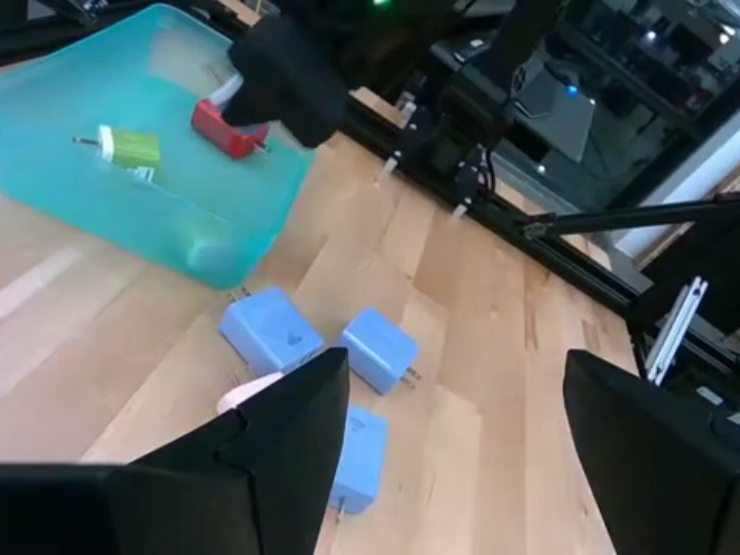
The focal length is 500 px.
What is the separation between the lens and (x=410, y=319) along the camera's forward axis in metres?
0.459

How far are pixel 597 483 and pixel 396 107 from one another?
753 millimetres

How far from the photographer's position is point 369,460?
30.8cm

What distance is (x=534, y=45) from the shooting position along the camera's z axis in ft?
1.676

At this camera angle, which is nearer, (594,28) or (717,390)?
(717,390)

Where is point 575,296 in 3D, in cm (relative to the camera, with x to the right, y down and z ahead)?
(28.3, 2.7, 66.4)

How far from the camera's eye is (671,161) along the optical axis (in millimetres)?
3243

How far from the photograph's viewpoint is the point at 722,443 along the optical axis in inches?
2.39

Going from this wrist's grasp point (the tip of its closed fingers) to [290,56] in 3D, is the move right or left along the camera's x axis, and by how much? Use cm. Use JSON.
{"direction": "left", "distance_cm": 5.7}

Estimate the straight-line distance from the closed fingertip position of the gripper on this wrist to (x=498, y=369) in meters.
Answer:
0.386

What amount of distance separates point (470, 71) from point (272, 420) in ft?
1.829

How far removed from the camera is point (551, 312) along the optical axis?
0.599m

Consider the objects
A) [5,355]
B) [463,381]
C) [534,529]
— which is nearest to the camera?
[5,355]

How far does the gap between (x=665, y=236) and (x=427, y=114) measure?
10.305 feet

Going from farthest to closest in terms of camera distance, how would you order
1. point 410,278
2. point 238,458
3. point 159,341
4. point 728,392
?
point 728,392
point 410,278
point 159,341
point 238,458

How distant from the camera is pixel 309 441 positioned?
79mm

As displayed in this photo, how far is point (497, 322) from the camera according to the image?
0.525 metres

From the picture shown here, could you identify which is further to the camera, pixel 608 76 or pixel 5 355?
pixel 608 76

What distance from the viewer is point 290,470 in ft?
0.236

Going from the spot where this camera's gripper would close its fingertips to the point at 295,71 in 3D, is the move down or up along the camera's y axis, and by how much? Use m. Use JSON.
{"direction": "up", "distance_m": 0.120}

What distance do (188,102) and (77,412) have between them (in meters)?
0.348

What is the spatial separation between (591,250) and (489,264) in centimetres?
24.9

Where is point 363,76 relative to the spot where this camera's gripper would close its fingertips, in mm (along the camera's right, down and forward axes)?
(-22, -139, 188)

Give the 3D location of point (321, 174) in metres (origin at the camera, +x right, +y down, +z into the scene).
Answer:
(-0.052, -0.112, 0.551)

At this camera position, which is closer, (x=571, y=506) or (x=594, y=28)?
(x=571, y=506)

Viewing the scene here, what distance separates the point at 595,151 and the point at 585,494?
359.4 cm

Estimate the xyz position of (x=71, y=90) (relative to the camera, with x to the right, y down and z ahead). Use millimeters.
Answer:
(-229, -145, 402)
